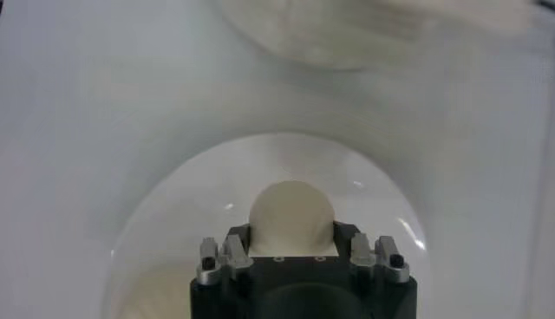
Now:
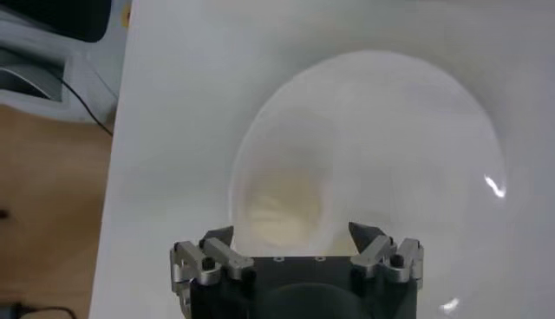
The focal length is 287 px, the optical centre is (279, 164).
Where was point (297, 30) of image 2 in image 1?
[193, 106]
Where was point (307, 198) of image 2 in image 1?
hidden
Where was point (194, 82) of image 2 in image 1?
[67, 167]
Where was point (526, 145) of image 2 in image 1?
[455, 221]
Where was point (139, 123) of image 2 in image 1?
out of view
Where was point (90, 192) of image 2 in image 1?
hidden
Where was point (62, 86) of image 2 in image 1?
out of view
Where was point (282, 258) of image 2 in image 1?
on the gripper
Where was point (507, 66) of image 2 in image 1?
[430, 138]
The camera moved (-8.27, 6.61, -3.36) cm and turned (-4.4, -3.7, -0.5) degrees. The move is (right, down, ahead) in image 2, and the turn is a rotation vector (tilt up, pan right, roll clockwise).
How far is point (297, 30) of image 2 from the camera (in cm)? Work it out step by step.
In image 1: (193, 106)
Lens distortion: small
Corrected for the turn = (193, 106) rotated by (4.4, 3.7, 0.5) degrees = (212, 83)
Disparity in x = 212 - 297 = -85 px
Pixels from centre = 212 - 279 = -67 px
Depth = (focal length * move right - pixels from centre * move ahead) / disparity = (287 * (-8.27) - (-67) * (-3.36)) / (-85) = (-2373.49 - 225.12) / (-85) = -2598.61 / (-85) = 30.6 cm
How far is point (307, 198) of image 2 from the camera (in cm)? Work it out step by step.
In image 1: hidden, so can't triangulate
Depth ~ 31.3 cm
